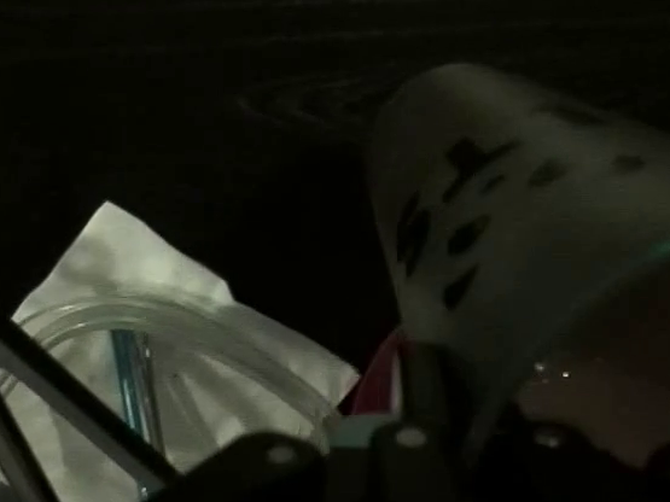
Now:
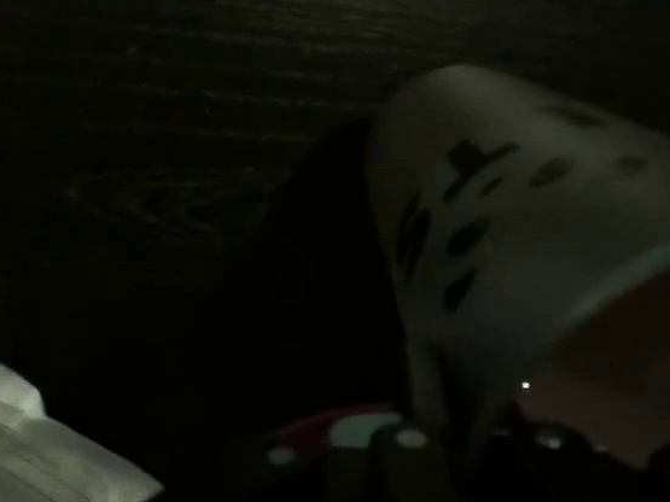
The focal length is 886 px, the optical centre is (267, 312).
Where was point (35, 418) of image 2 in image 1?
[226, 304]
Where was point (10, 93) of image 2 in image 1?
[186, 21]
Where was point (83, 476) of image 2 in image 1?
[269, 351]
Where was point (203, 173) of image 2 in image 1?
[354, 71]
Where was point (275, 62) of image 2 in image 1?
out of view
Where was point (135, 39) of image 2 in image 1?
out of view
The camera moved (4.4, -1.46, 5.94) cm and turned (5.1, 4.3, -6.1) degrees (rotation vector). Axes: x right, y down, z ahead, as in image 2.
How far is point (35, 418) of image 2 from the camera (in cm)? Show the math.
In image 1: (226, 304)
Lens distortion: small
Corrected for the turn = (226, 304) rotated by (-5.1, -4.3, 6.1) degrees = (156, 375)
Shift in x = 156 - 35 = 121 px
Pixels from centre = 156 - 267 = -111 px
Depth = (focal length × move right - pixels from centre × move ahead) / shift = (886 × 4.4 - (-111) × 5.94) / 121 = (3898.4 - (-659.34)) / 121 = 4557.74 / 121 = 37.7 cm
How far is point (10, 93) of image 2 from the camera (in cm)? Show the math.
In image 1: (186, 21)
Lens distortion: small
Corrected for the turn = (186, 21) rotated by (-5.1, -4.3, 6.1) degrees = (148, 94)
Shift in x = 148 - 10 = 138 px
Pixels from centre = 148 - 267 = -119 px
Depth = (focal length × move right - pixels from centre × move ahead) / shift = (886 × 4.4 - (-119) × 5.94) / 138 = (3898.4 - (-706.86)) / 138 = 4605.26 / 138 = 33.4 cm
